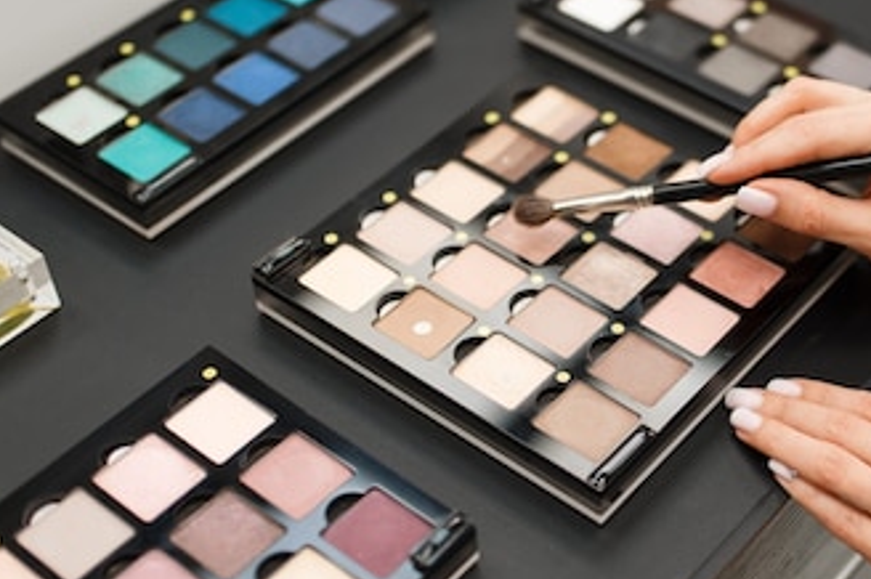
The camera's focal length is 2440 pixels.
Camera distance of the open eyeshadow palette near (548, 290) in centimetres? Answer in a sentence.
Answer:
Looking through the camera, the open eyeshadow palette near (548, 290) is about 93.2 centimetres away.
What's the camera depth reading for the makeup brush near (712, 189) in centimetres? Answer in a sentence.
Answer:
The makeup brush near (712, 189) lies at roughly 93.0 centimetres from the camera.
Estimate how far from the lens point (338, 41) is. [centimetres] Answer in a sentence.
Answer:
In camera coordinates, point (338, 41) has a depth of 101.4 centimetres.
What is the depth value of point (123, 99) in centimetres? Answer in a sentence.
Answer:
Judging by eye, point (123, 99) is 98.4 centimetres from the camera.
How far away from the viewer does point (314, 452) sit in centimetres? Answer in a sentence.
Answer:
The depth of point (314, 452) is 87.1 centimetres.
Guess how far point (551, 288) is from the lens. [centimetres] Answer in a sentence.
Answer:
The distance between the lens and point (551, 288) is 93.3 centimetres.
